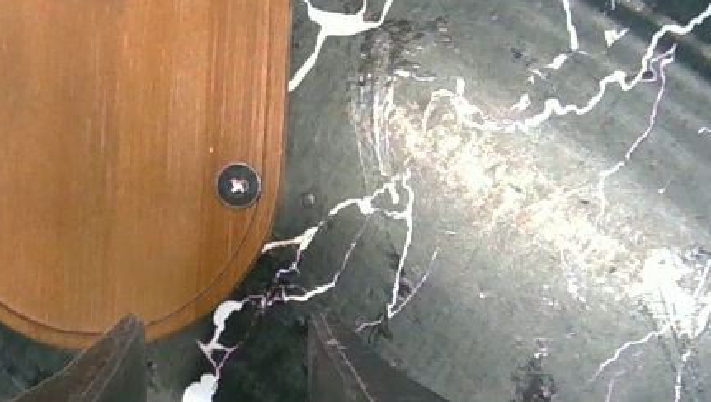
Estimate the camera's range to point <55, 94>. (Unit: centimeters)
17.9 cm
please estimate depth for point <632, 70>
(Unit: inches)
8.3 in
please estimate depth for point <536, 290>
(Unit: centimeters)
20.9 cm
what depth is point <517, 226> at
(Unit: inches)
8.2 in
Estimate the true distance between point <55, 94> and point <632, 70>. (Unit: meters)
0.155 m
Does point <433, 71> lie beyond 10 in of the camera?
No
